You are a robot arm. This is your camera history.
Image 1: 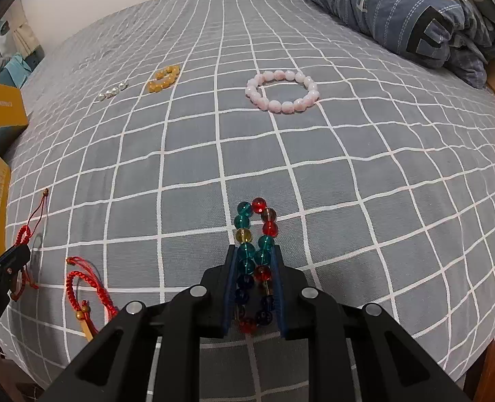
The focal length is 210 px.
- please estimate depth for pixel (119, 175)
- 159 millimeters
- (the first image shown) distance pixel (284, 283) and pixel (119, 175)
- 160 millimeters
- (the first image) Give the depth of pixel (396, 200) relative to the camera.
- 132 millimeters
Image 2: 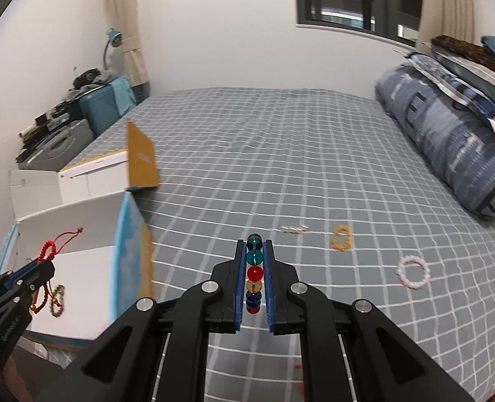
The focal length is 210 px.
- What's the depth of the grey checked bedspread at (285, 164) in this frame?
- 565 millimeters
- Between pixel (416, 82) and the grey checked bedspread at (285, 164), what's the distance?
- 710 millimeters
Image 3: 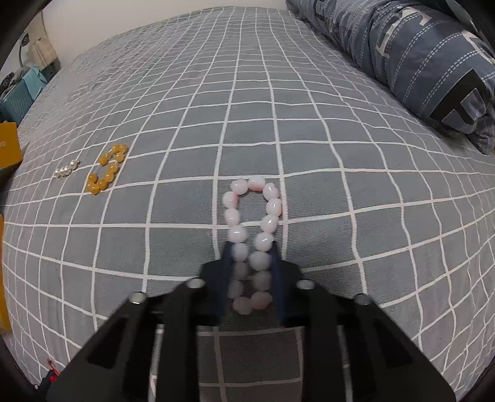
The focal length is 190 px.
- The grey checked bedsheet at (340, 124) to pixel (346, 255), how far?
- 138 millimeters
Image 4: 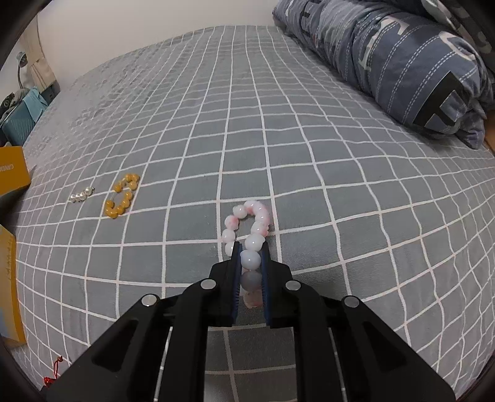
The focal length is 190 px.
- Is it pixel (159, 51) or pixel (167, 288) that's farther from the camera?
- pixel (159, 51)
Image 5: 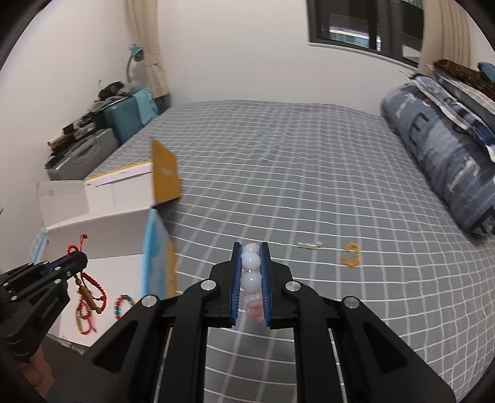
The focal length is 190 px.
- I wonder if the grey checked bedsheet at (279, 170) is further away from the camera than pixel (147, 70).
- no
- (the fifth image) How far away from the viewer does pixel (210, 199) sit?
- 490 millimeters
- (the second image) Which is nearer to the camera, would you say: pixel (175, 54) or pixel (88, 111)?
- pixel (88, 111)
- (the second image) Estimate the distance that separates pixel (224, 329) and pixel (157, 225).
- 377 millimeters
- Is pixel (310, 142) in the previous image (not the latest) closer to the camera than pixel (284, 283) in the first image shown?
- no
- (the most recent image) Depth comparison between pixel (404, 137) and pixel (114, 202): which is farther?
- pixel (404, 137)
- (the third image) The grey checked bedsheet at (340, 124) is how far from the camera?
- 175 millimeters
